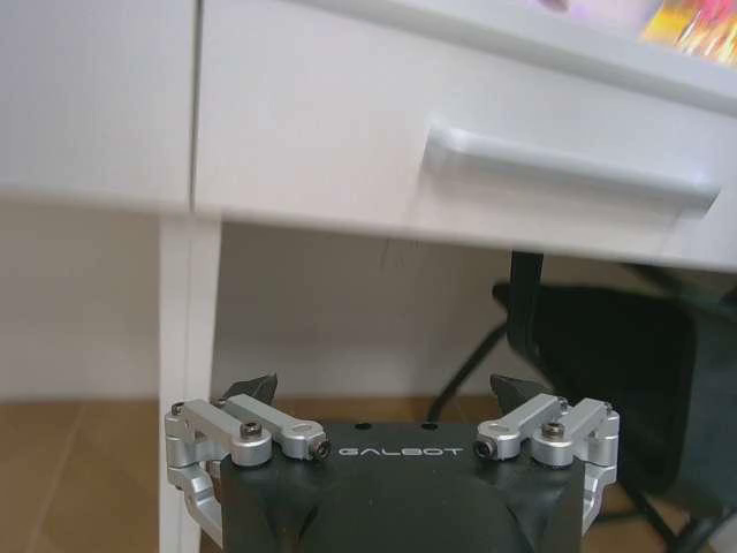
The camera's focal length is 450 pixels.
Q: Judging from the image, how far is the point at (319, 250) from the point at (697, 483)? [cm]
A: 62.9 centimetres
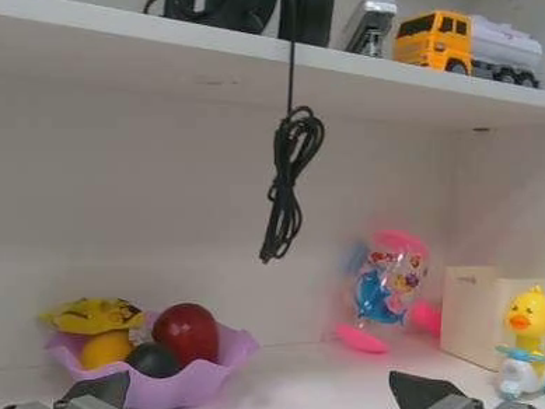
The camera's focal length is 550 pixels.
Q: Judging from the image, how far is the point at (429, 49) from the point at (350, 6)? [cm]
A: 19.5 centimetres
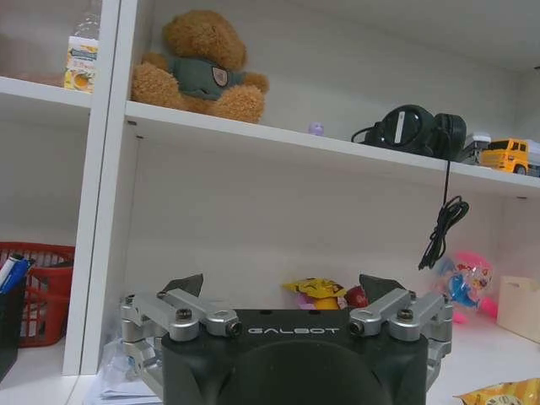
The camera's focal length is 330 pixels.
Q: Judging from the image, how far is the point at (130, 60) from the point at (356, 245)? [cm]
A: 60.7 centimetres
